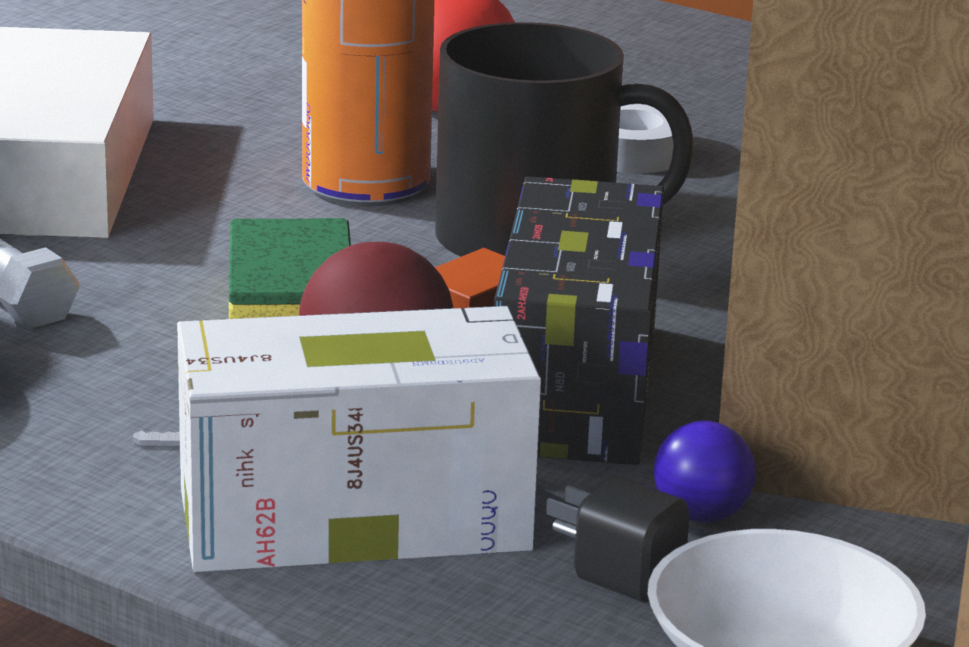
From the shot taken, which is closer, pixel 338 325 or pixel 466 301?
pixel 338 325

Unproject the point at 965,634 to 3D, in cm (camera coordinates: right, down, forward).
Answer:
(15.8, 10.2, 82.5)

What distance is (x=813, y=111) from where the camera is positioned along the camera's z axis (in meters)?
0.942

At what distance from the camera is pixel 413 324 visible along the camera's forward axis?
97.0 centimetres

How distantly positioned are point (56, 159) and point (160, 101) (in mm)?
200

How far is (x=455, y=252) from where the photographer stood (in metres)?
1.220

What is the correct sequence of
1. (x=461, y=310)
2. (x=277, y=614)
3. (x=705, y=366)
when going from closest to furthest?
1. (x=277, y=614)
2. (x=461, y=310)
3. (x=705, y=366)

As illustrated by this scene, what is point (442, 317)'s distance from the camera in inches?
38.49

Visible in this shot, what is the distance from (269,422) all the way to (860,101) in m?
0.250

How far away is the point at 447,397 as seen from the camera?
929 mm

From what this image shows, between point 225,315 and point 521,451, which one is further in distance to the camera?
point 225,315

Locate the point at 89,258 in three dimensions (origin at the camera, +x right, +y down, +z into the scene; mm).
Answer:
(-189, -31, 1202)

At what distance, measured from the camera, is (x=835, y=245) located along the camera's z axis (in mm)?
961

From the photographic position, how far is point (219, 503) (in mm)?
931

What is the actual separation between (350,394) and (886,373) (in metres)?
0.214

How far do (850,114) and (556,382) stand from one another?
16.9 centimetres

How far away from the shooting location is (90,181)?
1.211 m
